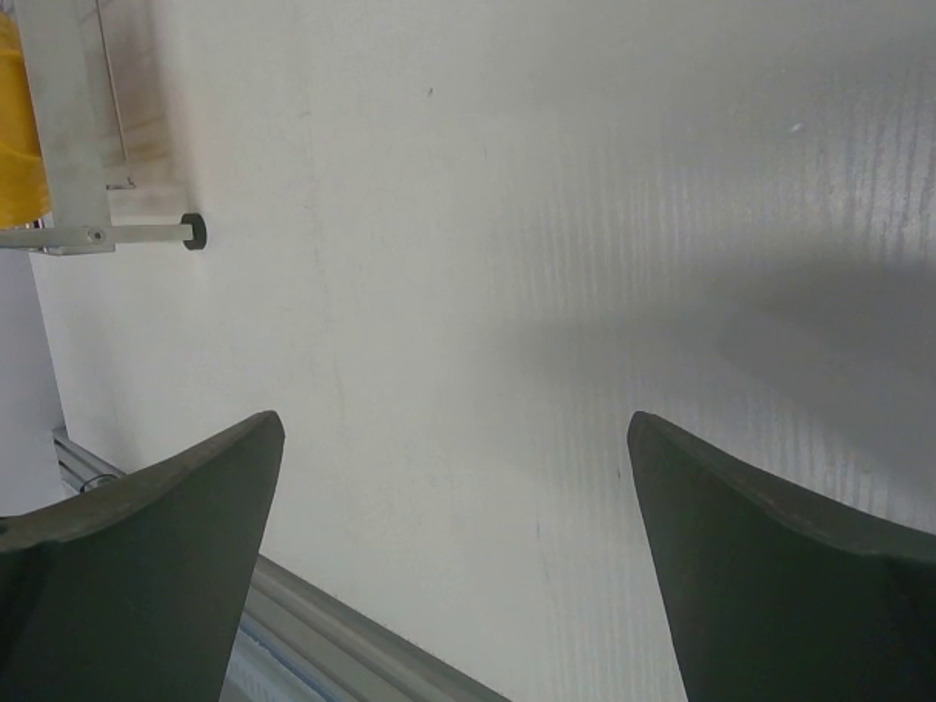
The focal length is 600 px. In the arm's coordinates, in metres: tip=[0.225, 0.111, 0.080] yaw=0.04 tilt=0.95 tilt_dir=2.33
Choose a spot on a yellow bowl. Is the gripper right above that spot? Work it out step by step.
Yellow bowl: at (3, 182)
Where the gripper would land: (598, 375)
Gap right in the picture ≈ -0.314 m
Gap up in the picture ≈ 0.075 m
Picture right, in the arm's axes = (cos(yaw), sin(yaw)) = (cos(0.04), sin(0.04)) = (0.999, 0.040)
Picture up, in the arm's axes = (-sin(yaw), cos(yaw)) = (-0.040, 0.999)
Move = gap right × picture right + gap up × picture up = -0.314 × (0.999, 0.040) + 0.075 × (-0.040, 0.999) = (-0.317, 0.062) m
Target = tip + move = (0.225, 0.111) + (-0.317, 0.062) = (-0.092, 0.173) m
Distance to move = √((-0.317)² + 0.062²) = 0.323 m
Lined up (within 0.02 m)? 0.323 ≥ 0.02, so no
